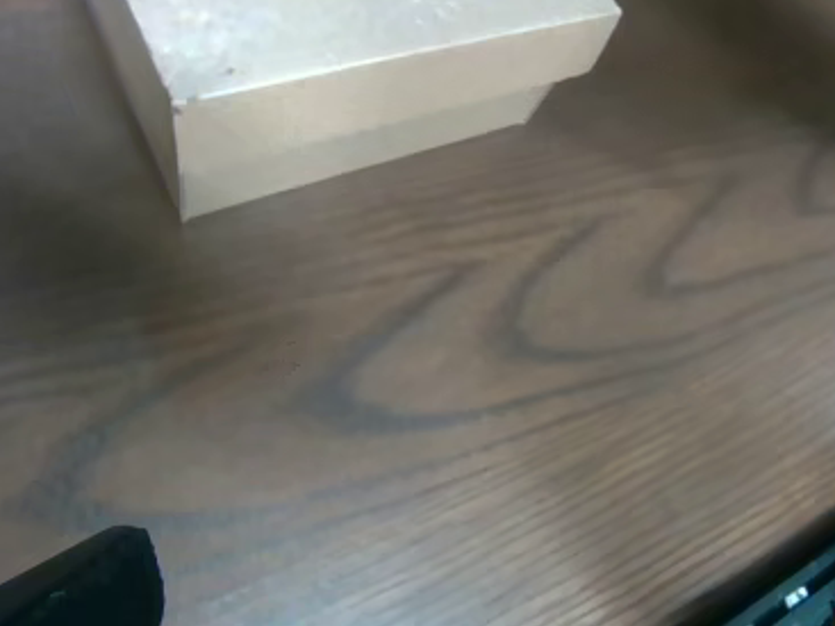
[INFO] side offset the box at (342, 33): Left 5.4 centimeters
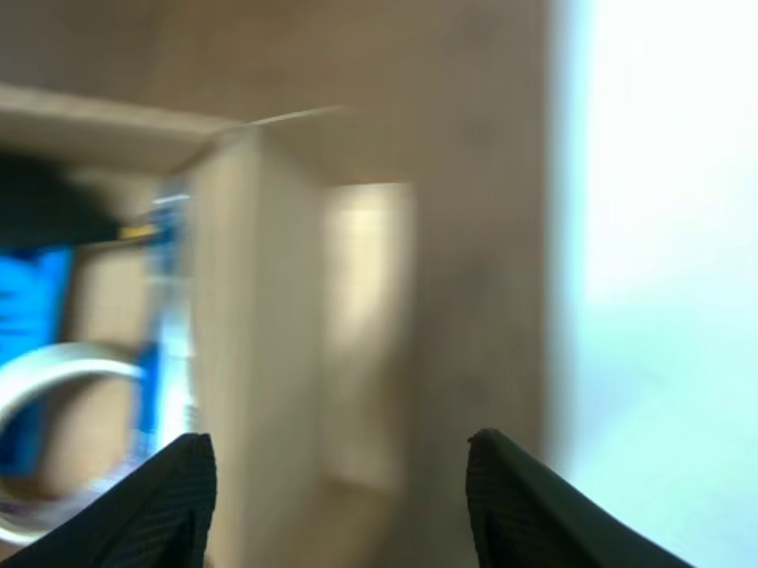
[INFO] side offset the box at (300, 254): Left 2.5 centimeters
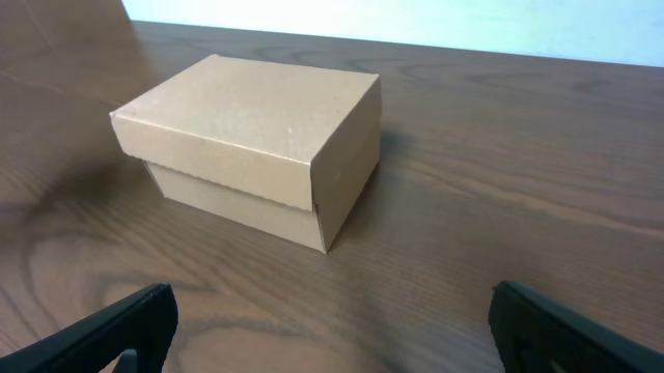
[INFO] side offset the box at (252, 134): Left 5.5 centimeters
